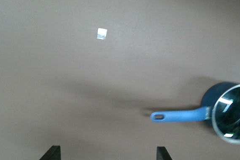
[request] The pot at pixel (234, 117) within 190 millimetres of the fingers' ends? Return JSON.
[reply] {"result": false}
